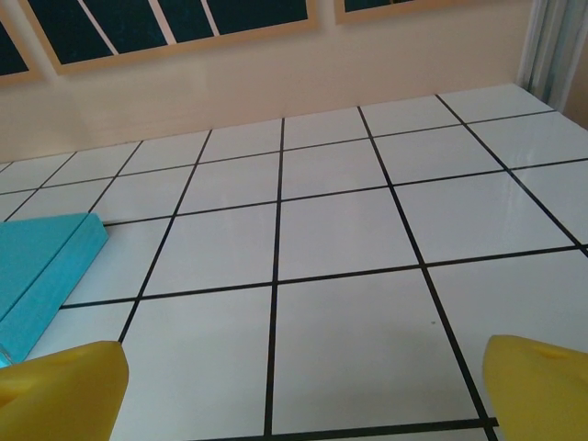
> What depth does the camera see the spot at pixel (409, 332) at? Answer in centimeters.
about 20.3cm
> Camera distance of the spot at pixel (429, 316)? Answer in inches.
about 8.2in
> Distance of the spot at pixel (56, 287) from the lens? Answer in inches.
about 10.4in
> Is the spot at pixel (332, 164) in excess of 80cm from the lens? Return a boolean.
false
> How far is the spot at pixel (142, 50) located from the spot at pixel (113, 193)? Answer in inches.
about 7.1in
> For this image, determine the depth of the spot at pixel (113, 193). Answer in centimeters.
about 39.5cm
